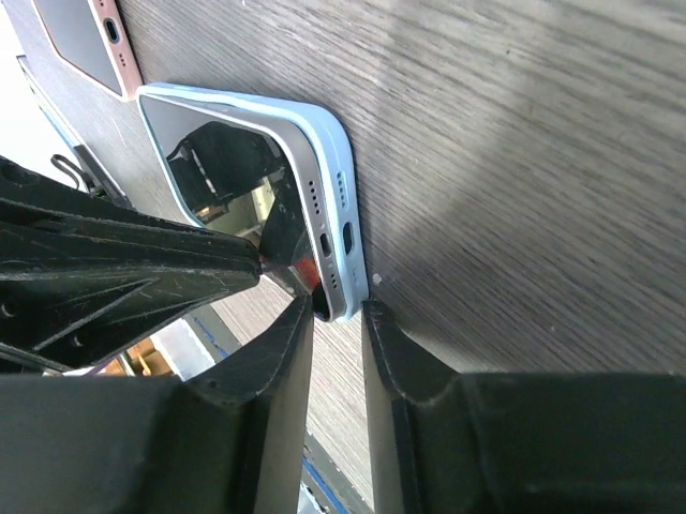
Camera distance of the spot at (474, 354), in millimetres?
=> The distance from the camera to the spot at (474, 354) is 120 millimetres.
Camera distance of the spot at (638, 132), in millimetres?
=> The distance from the camera to the spot at (638, 132) is 65 millimetres.
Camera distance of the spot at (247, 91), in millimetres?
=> The distance from the camera to the spot at (247, 91) is 149 millimetres.
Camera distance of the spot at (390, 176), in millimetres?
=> The distance from the camera to the spot at (390, 176) is 113 millimetres.
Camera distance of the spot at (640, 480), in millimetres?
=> The distance from the camera to the spot at (640, 480) is 29 millimetres.
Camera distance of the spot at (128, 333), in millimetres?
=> The distance from the camera to the spot at (128, 333) is 164 millimetres.
